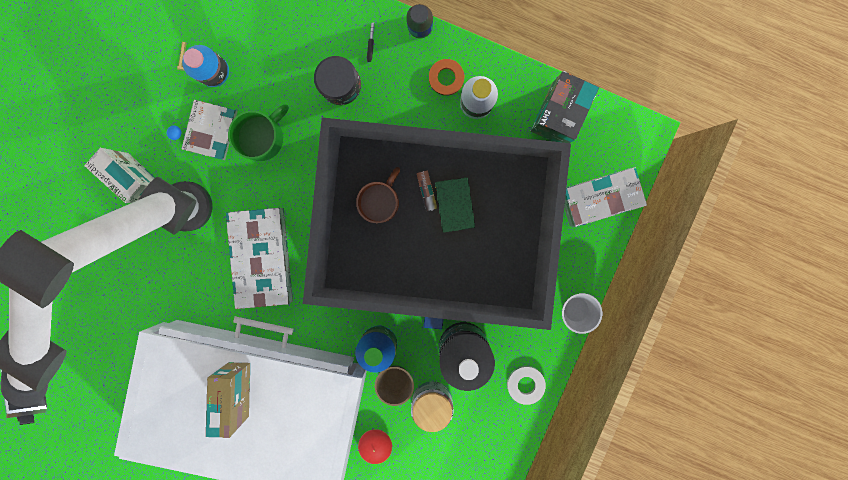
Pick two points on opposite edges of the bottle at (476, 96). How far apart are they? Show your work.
Real size: about 5.6 cm
Edge pixels: (463, 89), (493, 105)
Size in the image = sqrt((493 - 463)^2 + (105 - 89)^2) = 34 px
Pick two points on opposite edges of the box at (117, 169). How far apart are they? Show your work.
Real size: about 9.9 cm
Edge pixels: (97, 151), (142, 192)
Size in the image = sqrt((142 - 97)^2 + (192 - 151)^2) = 61 px
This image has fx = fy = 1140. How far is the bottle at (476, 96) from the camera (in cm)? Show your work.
Depth = focal length * real size / size in the image = 1140 * 5.6 / 34 = 187.8 cm
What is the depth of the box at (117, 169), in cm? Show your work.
Depth = focal length * real size / size in the image = 1140 * 9.9 / 61 = 185.0 cm
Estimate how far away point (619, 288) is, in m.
2.22
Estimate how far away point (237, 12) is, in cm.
203.0
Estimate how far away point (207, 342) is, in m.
1.89
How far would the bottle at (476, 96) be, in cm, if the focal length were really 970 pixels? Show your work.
Depth = focal length * real size / size in the image = 970 * 5.6 / 34 = 159.8 cm
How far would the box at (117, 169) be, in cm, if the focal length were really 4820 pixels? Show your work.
Depth = focal length * real size / size in the image = 4820 * 9.9 / 61 = 782.3 cm
